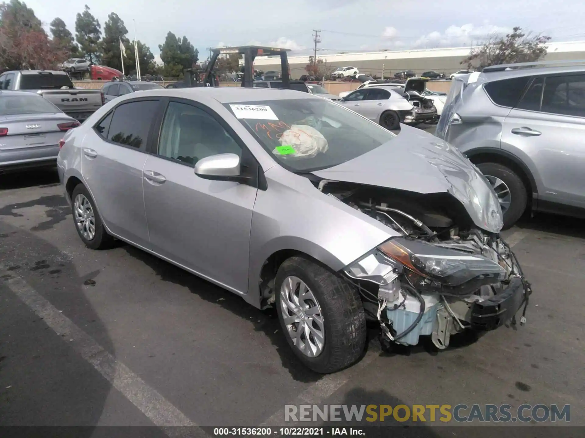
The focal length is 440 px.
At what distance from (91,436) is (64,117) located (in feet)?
23.6

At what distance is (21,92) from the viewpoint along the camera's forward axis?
27.2 ft

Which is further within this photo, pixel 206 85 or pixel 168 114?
pixel 206 85

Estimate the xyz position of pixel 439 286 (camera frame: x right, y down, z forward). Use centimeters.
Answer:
(82, 38, 246)

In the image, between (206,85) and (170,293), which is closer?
(170,293)

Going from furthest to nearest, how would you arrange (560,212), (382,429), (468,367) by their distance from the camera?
1. (560,212)
2. (468,367)
3. (382,429)

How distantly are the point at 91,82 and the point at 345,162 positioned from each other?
107 ft

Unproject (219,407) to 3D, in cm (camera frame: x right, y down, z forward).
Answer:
(-43, 111, 258)

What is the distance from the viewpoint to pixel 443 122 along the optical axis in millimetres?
5926

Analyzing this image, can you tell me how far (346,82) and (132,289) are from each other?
36.0 meters

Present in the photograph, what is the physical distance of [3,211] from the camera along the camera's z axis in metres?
6.41

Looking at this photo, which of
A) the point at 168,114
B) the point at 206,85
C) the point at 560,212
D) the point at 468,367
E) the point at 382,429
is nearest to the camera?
the point at 382,429

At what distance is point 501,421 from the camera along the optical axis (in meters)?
2.47

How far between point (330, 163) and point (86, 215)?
9.84 ft

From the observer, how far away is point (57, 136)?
7832mm

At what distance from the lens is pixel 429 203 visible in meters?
3.10

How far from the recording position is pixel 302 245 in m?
2.66

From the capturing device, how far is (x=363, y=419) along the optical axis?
8.23 ft

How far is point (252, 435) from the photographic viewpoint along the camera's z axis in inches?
94.9

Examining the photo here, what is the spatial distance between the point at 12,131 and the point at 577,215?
324 inches

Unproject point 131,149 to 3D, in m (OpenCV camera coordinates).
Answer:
(-1.47, -0.64, 4.02)

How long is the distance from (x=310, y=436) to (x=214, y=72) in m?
11.9

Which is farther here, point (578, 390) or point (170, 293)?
point (170, 293)
